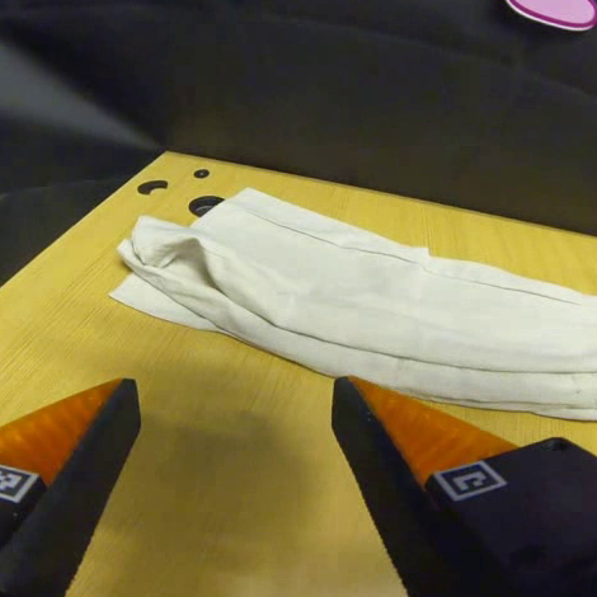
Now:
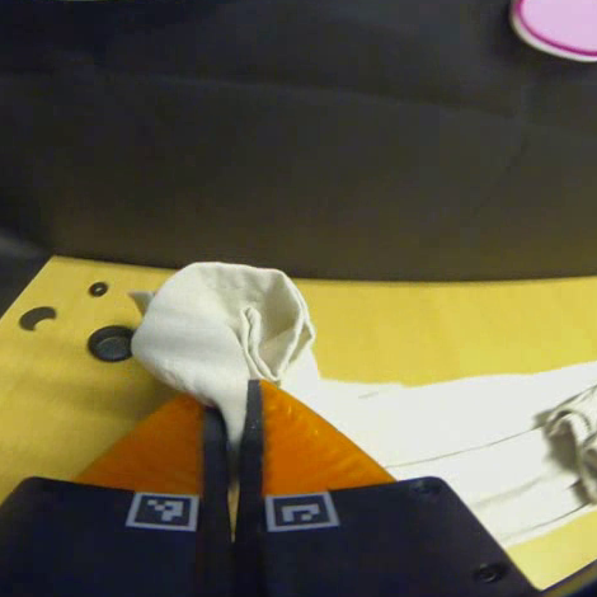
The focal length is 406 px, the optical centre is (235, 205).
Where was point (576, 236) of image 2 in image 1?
[580, 183]
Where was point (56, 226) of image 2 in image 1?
[173, 128]
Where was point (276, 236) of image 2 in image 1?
[338, 150]
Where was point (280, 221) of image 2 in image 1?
[343, 127]
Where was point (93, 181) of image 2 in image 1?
[218, 84]
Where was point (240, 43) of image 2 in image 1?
[324, 1]
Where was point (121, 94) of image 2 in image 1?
[247, 26]
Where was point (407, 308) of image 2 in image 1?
[435, 218]
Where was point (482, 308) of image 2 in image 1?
[497, 232]
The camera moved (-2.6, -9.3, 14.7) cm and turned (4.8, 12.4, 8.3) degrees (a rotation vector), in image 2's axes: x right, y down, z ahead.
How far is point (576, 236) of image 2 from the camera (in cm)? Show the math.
Same point in image 1: (580, 183)
Lens distortion: too large to triangulate
Depth ~ 32.8 cm
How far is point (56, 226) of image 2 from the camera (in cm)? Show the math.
Same point in image 1: (173, 128)
Lens distortion: too large to triangulate
Depth ~ 38.1 cm
